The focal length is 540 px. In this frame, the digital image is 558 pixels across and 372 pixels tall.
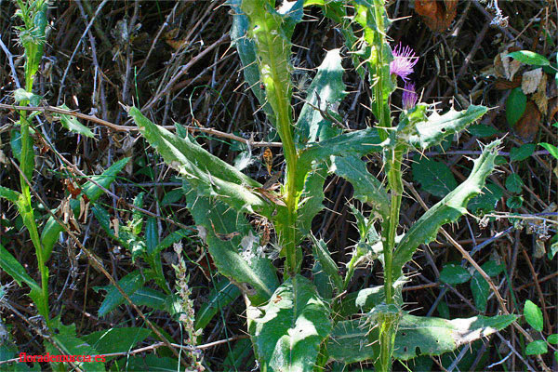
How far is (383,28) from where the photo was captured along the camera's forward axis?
1.08 metres

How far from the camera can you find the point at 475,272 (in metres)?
1.89

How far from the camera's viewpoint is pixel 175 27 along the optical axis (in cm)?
229

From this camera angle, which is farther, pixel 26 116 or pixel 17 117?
pixel 17 117

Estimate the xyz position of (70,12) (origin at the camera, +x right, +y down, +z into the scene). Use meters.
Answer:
(-0.91, -0.76, 2.35)

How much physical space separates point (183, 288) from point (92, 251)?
3.18ft

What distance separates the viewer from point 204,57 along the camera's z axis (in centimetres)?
231

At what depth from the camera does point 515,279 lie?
2.15 metres

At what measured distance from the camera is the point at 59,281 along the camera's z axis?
85.5 inches

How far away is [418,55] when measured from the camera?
2.17 m

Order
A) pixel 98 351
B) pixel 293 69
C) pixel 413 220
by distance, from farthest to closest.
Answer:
pixel 413 220 → pixel 98 351 → pixel 293 69

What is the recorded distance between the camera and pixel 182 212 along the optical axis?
85.7 inches

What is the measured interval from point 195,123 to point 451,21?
3.54 ft

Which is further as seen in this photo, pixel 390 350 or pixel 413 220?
pixel 413 220

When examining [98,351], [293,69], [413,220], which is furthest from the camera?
[413,220]

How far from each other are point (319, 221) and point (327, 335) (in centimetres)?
103

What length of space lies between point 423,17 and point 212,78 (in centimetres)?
85

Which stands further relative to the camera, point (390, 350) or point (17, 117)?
point (17, 117)

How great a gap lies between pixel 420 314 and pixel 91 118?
1393 mm

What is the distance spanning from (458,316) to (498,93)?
35.8 inches

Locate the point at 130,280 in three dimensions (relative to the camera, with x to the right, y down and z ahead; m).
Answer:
(-0.48, 0.31, 1.75)

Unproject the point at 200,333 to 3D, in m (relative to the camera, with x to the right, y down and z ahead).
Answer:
(-0.20, 0.38, 1.38)

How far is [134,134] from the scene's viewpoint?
2.13 metres
